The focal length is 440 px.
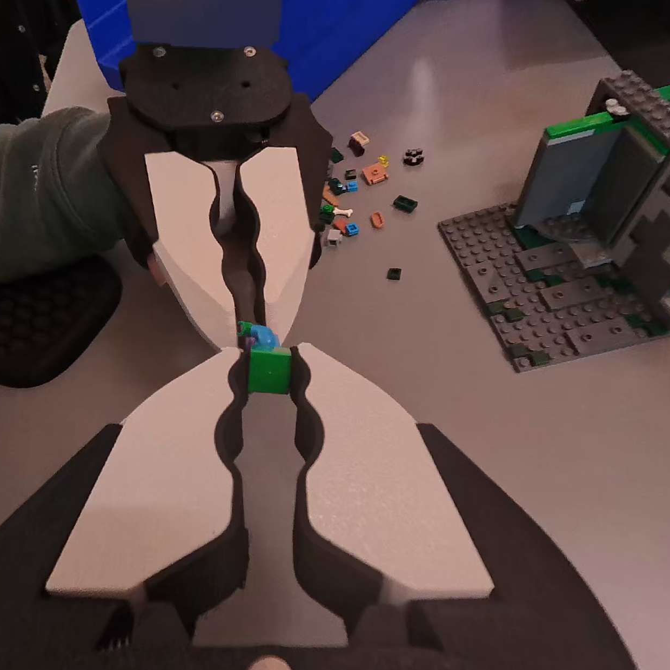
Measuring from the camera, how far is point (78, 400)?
0.914 feet

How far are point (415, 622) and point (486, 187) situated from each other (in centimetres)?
34.7

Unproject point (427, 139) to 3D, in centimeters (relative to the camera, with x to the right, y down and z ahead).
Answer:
(7.0, -15.8, 39.8)

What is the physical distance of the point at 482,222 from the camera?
335mm

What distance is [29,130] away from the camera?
0.28 m

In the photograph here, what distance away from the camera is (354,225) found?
34.3cm

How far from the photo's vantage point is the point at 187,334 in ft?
1.00

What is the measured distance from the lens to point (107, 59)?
43.8 centimetres

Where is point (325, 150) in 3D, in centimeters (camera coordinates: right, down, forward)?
(-0.7, -7.9, 20.2)

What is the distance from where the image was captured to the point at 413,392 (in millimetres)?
269

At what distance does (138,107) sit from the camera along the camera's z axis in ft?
0.59

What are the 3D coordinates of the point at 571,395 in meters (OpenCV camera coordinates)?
(0.127, 0.037, 0.262)

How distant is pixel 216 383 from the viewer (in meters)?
0.10
